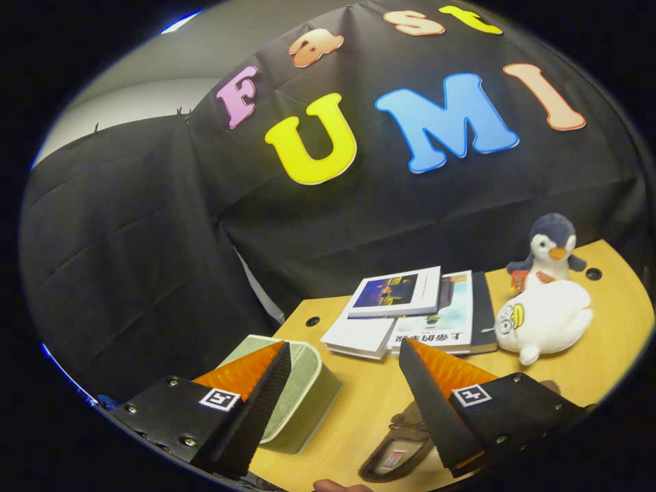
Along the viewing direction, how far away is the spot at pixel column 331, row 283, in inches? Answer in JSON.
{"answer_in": 35.7}
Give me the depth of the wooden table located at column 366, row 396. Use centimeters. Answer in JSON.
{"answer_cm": 35.5}
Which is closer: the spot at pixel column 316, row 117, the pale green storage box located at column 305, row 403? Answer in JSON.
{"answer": "pale green storage box located at column 305, row 403"}
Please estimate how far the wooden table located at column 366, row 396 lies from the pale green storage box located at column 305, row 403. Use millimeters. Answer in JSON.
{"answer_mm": 131}
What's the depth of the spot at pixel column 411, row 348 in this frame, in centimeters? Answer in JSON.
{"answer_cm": 12.0}
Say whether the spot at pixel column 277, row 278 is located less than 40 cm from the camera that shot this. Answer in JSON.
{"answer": false}
